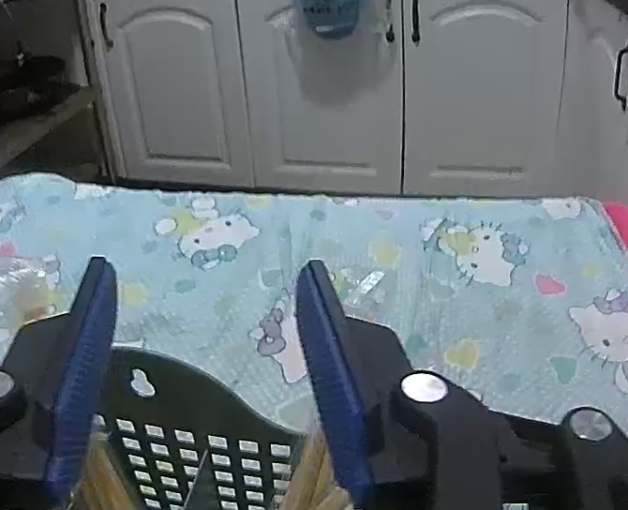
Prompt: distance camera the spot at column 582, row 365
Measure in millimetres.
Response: 406 mm

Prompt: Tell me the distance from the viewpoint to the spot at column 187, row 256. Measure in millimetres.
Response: 551 mm

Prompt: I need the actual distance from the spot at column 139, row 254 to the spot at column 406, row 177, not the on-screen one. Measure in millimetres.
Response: 1067 mm

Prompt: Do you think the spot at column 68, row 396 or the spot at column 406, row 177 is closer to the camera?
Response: the spot at column 68, row 396

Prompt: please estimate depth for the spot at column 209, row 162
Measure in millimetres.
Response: 1580 mm

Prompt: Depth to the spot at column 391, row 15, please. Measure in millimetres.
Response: 1249 mm

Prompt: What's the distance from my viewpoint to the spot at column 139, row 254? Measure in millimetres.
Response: 555 mm

